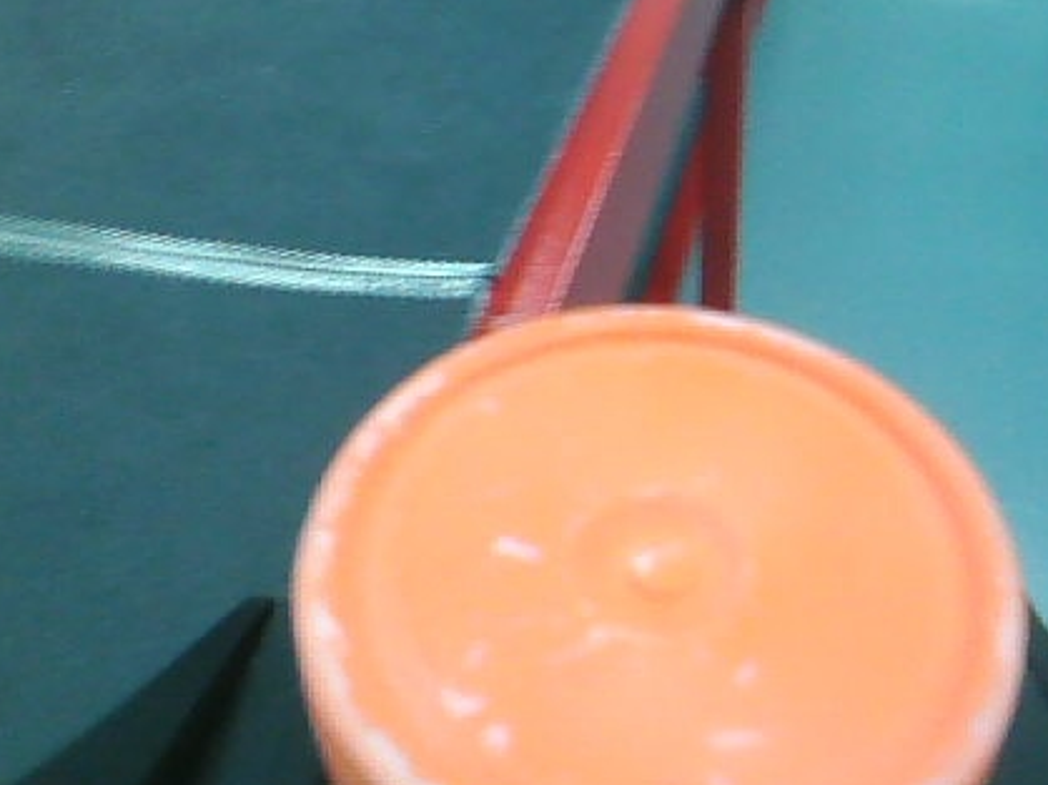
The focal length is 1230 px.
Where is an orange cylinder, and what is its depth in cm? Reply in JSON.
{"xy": [660, 613], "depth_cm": 8.5}
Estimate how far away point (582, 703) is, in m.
0.080
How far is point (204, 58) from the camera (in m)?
0.772
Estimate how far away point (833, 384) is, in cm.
9.9
